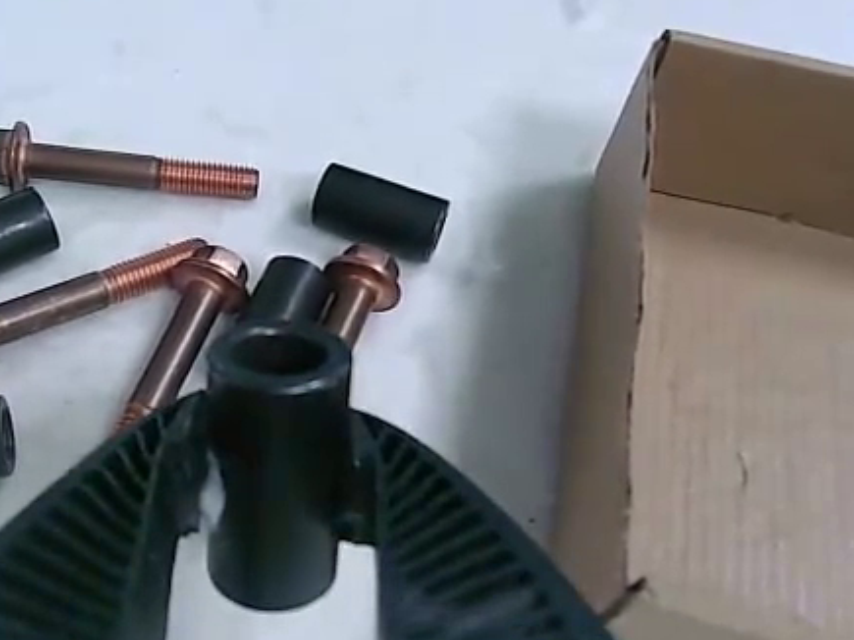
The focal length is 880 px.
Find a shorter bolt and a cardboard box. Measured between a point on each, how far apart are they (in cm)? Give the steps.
Shorter bolt: at (360, 271), depth ≈ 21.9 cm
Cardboard box: at (741, 481), depth ≈ 20.0 cm
Offset in the image plane ≈ 9.7 cm
Depth offset = 21.9 - 20.0 = 1.9 cm
Distance = √(offset in the image plane² + depth offset²) = √(9.7² + 1.9²) = 9.9 cm
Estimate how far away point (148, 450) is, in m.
0.12
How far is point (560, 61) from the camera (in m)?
0.28
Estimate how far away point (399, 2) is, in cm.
29.6
